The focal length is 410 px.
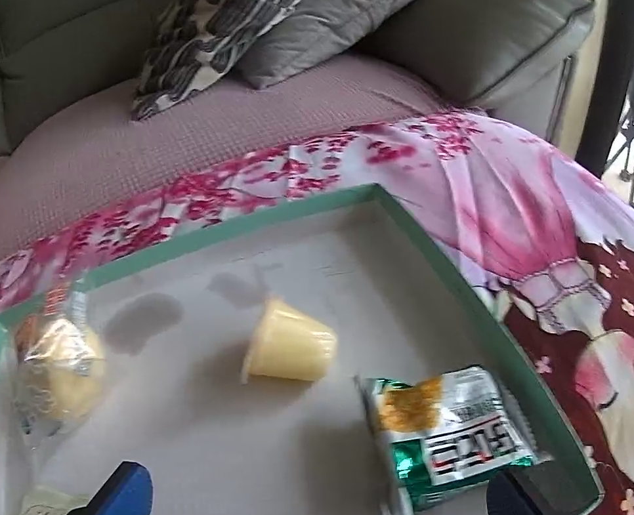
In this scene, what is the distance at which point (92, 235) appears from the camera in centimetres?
32.2

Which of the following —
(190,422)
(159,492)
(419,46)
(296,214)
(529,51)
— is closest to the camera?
(159,492)

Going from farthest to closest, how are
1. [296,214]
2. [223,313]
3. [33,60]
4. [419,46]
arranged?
1. [33,60]
2. [419,46]
3. [296,214]
4. [223,313]

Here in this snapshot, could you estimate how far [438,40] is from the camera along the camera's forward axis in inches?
19.16

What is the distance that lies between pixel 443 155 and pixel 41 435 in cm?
36.9

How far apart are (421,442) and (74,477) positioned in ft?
0.58

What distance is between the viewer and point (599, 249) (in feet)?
0.83

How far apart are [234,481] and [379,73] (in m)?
0.53

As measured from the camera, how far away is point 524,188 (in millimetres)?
310

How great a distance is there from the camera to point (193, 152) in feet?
1.34

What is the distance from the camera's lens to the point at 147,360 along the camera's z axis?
21.4cm

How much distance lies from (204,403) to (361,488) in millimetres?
91

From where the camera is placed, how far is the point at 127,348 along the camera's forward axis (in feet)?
0.73

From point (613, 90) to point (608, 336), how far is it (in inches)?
34.97

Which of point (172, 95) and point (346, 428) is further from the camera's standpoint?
point (172, 95)

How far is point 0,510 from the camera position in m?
0.14

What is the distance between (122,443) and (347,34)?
0.55 meters

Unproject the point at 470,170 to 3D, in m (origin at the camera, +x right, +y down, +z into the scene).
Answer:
(0.133, -0.081, 0.333)

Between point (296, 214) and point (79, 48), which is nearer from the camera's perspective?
point (296, 214)

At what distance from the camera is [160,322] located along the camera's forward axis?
0.772 feet

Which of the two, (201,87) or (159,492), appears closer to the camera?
(159,492)

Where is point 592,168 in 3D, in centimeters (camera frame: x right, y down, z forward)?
(72.1, -28.1, 88.0)

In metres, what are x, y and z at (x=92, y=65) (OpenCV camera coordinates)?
(-0.480, -0.455, 0.727)
